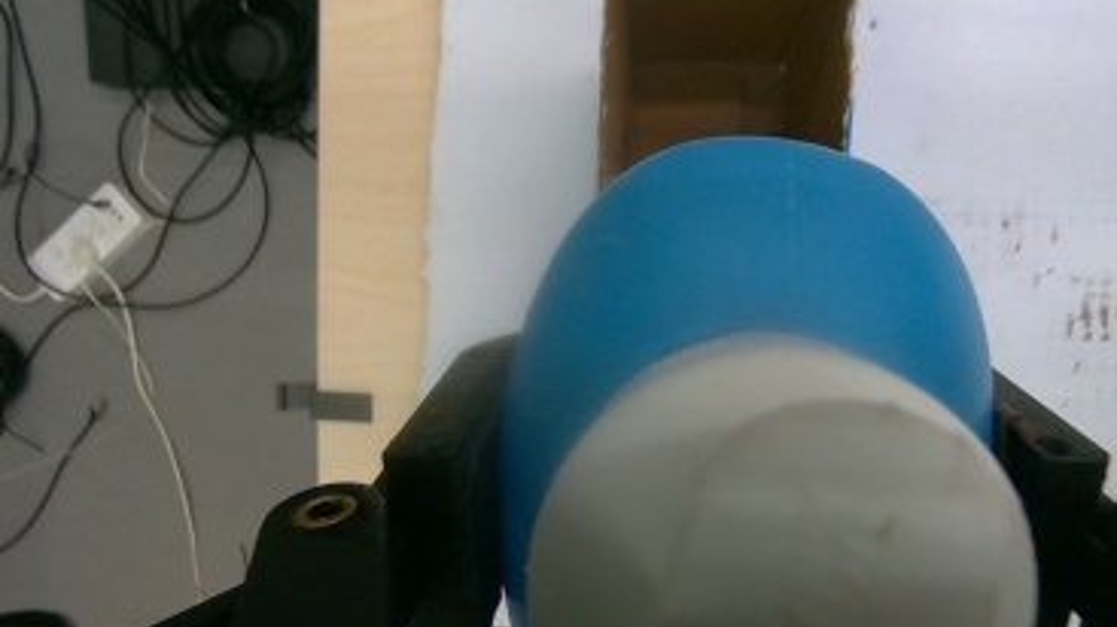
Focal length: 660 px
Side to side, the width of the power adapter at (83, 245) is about 10 cm.
